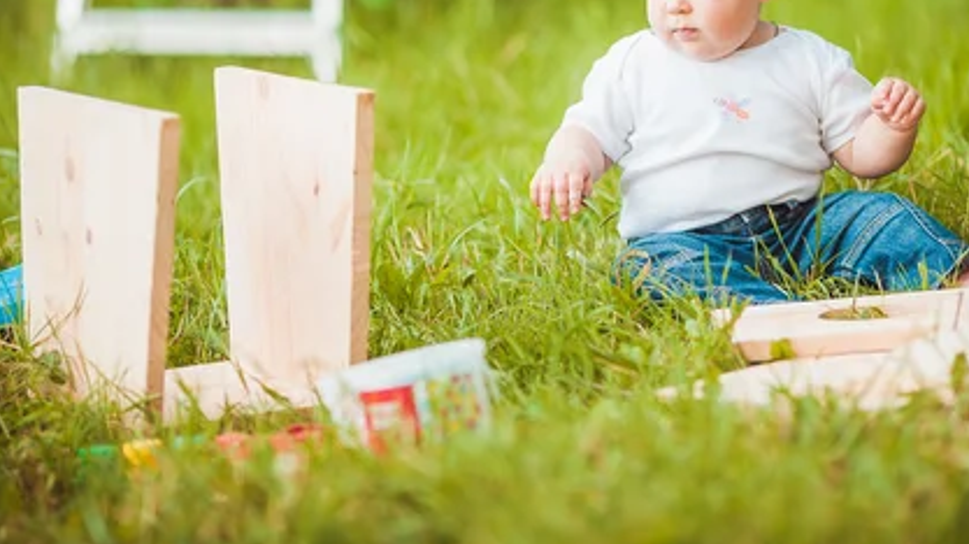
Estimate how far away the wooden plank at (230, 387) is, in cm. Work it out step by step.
Edges: (162, 405), (313, 386)
True span ~ 25.6 cm
Apparent span = sqrt((313 - 162)**2 + (405 - 386)**2) = 152 px
Focal length ~ 1600 px
Depth = focal length * true span / apparent span = 1600 * 25.6 / 152 = 269.5 cm
